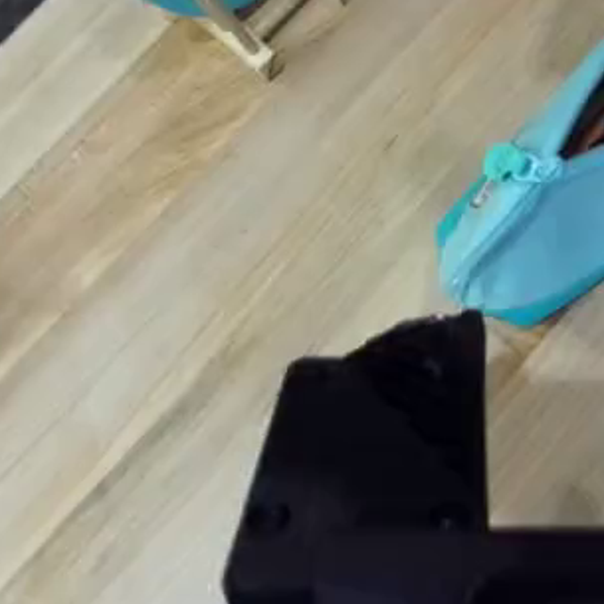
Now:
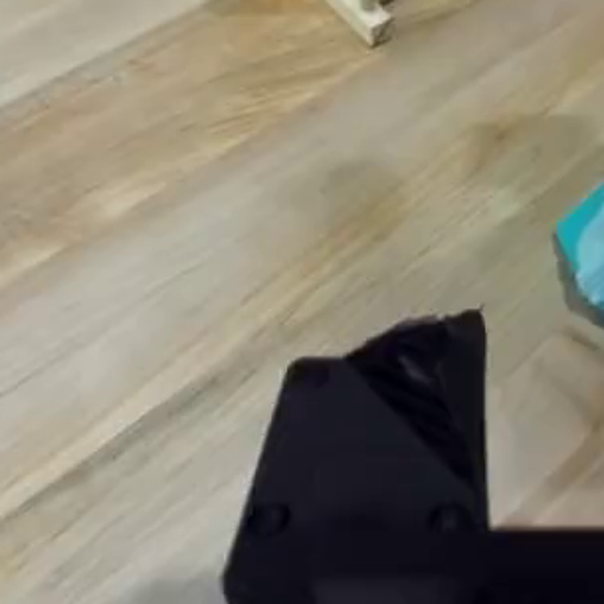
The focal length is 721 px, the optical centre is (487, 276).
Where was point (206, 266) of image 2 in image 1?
[163, 313]
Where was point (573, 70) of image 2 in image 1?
[452, 60]
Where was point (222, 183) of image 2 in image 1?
[165, 238]
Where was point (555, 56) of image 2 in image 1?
[435, 49]
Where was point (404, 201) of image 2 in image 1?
[311, 226]
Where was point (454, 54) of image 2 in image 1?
[342, 69]
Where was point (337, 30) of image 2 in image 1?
[237, 70]
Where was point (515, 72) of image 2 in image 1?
[398, 75]
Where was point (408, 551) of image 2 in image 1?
on the gripper
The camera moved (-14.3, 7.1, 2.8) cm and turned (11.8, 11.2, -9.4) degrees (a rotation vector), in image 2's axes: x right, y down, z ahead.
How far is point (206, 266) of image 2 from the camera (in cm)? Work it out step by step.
Same point in image 1: (163, 313)
Lens distortion: small
With the camera's turn undone = (163, 313) rotated by (-11.8, -11.2, 9.4) degrees = (-52, 404)
Shift in x = -52 - 206 = -258 px
Pixels from centre = -52 - 487 = -539 px
Depth = (focal length × move right - pixels from centre × move ahead) / shift = (721 × (-14.3) - (-539) × 2.8) / (-258) = (-10310.3 - (-1509.2)) / (-258) = -8801.1 / (-258) = 34.1 cm
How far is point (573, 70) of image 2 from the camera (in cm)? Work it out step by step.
Same point in image 1: (452, 60)
Lens distortion: small
With the camera's turn undone = (452, 60) rotated by (-11.8, -11.2, 9.4) degrees = (336, 197)
Shift in x = 336 - 573 = -237 px
Pixels from centre = 336 - 487 = -151 px
Depth = (focal length × move right - pixels from centre × move ahead) / shift = (721 × (-14.3) - (-151) × 2.8) / (-237) = (-10310.3 - (-422.8)) / (-237) = -9887.5 / (-237) = 41.7 cm
